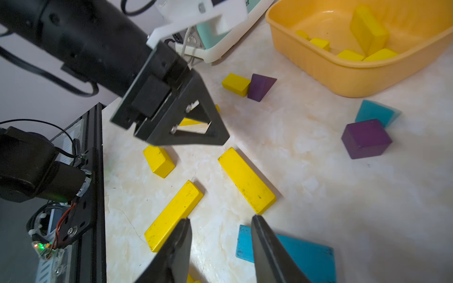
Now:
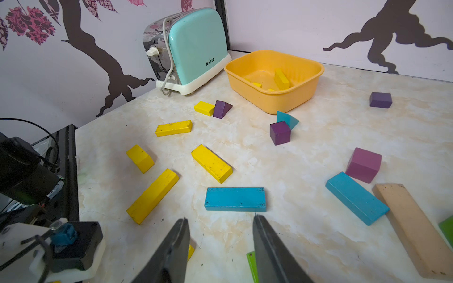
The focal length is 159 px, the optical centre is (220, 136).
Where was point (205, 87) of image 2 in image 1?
[237, 47]
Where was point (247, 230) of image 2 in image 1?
out of view
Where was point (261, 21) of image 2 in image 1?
out of view
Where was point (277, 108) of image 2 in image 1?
[359, 89]
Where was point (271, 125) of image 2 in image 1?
[349, 126]
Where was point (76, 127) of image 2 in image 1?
[103, 106]
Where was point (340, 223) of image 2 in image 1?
out of view
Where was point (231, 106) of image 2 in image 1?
[275, 80]
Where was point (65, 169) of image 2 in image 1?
[93, 160]
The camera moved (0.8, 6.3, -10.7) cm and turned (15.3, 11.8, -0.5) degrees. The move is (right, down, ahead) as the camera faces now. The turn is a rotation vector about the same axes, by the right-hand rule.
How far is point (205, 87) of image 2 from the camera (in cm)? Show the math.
Same point in image 1: (237, 47)
Lens distortion: small, but non-square pixels can throw off triangulation
Depth by eye ~ 55.6 cm
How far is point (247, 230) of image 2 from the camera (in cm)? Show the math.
Same point in image 1: out of view, so can't triangulate
Depth by eye ~ 21.8 cm
